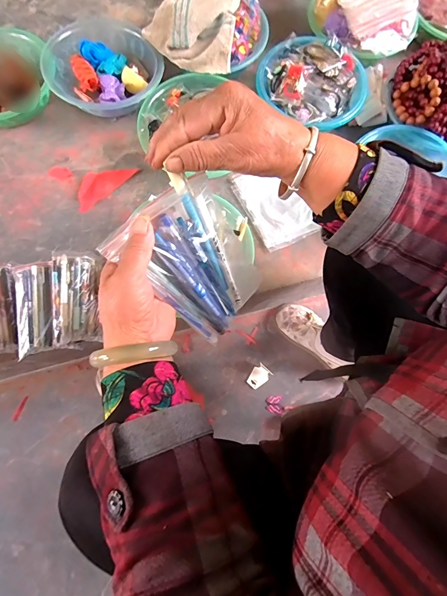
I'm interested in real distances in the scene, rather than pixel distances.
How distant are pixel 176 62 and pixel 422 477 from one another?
0.79 metres

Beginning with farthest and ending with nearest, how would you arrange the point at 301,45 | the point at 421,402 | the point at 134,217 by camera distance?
the point at 301,45 > the point at 134,217 > the point at 421,402

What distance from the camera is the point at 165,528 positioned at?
21.9 centimetres

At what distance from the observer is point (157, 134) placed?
26.9 cm

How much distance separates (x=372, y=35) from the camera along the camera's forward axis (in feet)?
2.23

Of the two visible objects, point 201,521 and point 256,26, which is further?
point 256,26

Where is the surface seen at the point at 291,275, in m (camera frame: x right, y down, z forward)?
(0.135, -0.045, 0.640)

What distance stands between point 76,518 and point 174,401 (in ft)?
0.51

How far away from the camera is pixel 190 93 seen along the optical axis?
0.65 metres

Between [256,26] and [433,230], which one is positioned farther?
[256,26]

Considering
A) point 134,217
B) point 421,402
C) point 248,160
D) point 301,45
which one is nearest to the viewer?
point 421,402

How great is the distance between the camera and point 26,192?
66.3 centimetres

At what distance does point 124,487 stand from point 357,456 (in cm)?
16.5

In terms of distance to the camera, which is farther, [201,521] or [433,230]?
[433,230]

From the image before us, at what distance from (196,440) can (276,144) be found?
0.24m

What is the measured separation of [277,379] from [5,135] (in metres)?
0.82

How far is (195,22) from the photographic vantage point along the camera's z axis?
24.86 inches

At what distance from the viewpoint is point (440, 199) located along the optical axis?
274 mm

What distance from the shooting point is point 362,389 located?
305mm

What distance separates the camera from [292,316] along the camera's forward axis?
0.76m

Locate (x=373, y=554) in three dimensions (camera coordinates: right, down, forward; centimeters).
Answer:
(8.2, 14.1, 17.6)

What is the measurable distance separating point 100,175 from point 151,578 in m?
0.68

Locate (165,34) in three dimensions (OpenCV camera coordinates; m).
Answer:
(-0.120, -0.547, 0.664)
